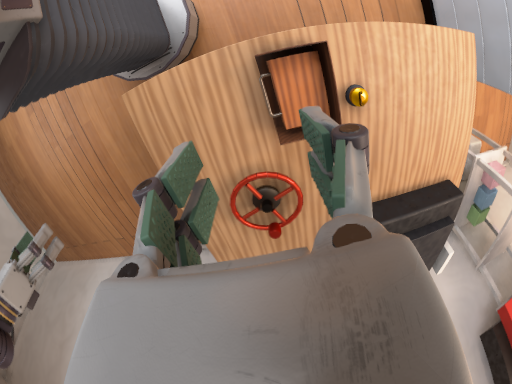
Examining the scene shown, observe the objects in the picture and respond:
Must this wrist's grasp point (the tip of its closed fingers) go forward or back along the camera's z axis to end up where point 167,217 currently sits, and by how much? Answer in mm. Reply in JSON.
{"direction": "back", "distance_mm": 38}

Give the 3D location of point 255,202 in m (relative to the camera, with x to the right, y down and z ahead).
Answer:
(-0.002, 0.036, 0.720)

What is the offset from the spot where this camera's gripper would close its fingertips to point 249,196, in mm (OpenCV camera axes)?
(-22, 30, 621)

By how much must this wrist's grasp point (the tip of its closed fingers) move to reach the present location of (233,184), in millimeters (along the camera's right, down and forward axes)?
(-76, -11, 590)

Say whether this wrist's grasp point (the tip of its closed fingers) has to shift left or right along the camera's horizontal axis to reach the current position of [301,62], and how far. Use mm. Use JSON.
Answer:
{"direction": "right", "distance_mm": 105}

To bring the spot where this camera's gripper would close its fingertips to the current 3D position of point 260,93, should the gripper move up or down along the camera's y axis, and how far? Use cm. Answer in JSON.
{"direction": "up", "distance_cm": 25.7}

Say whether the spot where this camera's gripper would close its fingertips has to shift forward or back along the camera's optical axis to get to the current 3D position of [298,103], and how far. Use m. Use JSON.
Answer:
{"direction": "forward", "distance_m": 0.347}

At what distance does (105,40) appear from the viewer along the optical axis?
1.248 ft

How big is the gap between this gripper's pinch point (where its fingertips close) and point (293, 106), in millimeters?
412

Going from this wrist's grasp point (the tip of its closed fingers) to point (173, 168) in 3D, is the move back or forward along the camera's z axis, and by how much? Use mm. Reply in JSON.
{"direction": "back", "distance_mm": 25}

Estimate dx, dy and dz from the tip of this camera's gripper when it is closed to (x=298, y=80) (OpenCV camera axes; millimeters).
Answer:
(100, -246, 313)

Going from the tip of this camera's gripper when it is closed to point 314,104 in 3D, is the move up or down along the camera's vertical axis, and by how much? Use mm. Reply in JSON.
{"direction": "up", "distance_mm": 200}

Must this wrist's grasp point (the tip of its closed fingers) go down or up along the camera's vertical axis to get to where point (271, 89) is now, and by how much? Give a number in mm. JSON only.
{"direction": "up", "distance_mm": 266}

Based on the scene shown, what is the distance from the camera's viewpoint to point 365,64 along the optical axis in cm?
47.5

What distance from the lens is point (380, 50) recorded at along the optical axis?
44.3cm

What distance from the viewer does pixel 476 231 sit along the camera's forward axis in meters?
1.11

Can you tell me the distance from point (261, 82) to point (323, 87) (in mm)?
151

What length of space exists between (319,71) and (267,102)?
15.2 centimetres

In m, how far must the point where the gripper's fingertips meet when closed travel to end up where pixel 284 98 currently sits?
0.41

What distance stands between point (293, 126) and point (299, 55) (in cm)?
17.9
